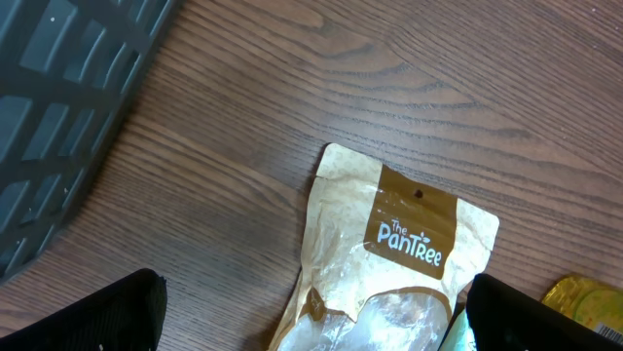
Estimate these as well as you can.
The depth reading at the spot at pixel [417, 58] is 237 millimeters.
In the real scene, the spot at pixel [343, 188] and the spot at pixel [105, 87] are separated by 153 millimeters, point to point.
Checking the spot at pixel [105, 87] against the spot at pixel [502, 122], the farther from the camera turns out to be the spot at pixel [502, 122].
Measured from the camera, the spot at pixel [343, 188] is 218 millimeters away.
